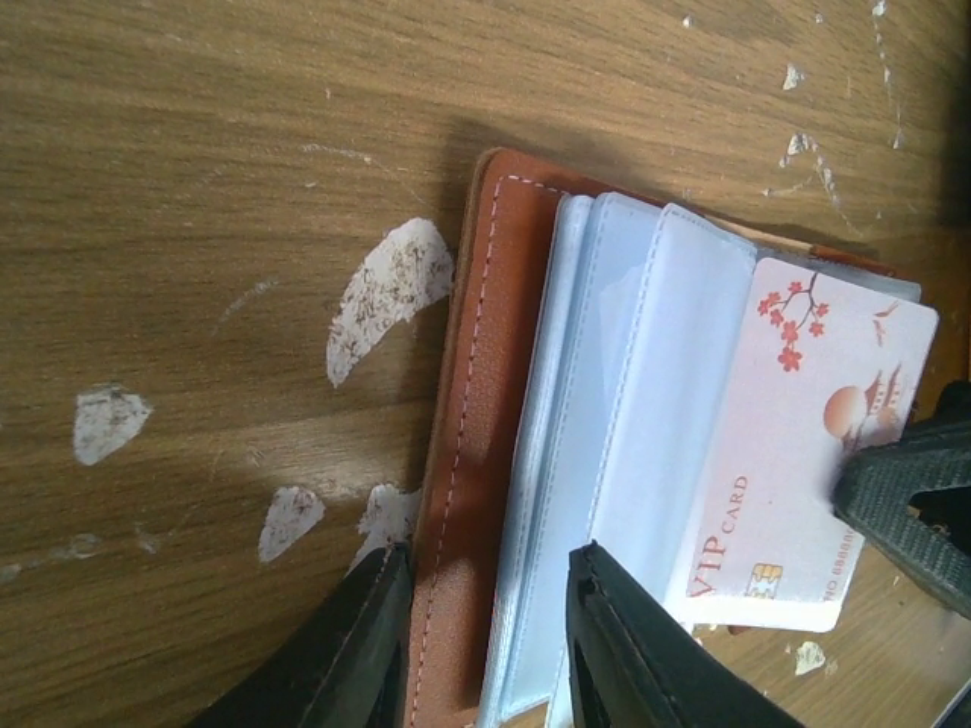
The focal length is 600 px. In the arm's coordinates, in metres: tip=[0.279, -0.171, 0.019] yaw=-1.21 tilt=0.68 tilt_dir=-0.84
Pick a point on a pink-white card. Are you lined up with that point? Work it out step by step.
Pink-white card: pixel (830, 352)
Going straight down, the gripper lands at: (471, 571)
Offset right in the image: about 0.092 m
Offset up in the image: about 0.027 m
Image right, in the arm's axes = (cos(yaw), sin(yaw)) = (cos(-1.21), sin(-1.21)) = (0.353, -0.936)
Image up, in the arm's axes = (-sin(yaw), cos(yaw)) = (0.936, 0.353)
Move = offset right * image right + offset up * image up = 0.092 * (0.353, -0.936) + 0.027 * (0.936, 0.353) = (0.058, -0.077) m
New position = tip + move = (0.279, -0.171) + (0.058, -0.077) = (0.337, -0.248) m
Distance to move = sqrt(0.058^2 + (-0.077)^2) = 0.096 m
Lined up (within 0.02 m)? 0.096 >= 0.02, so no
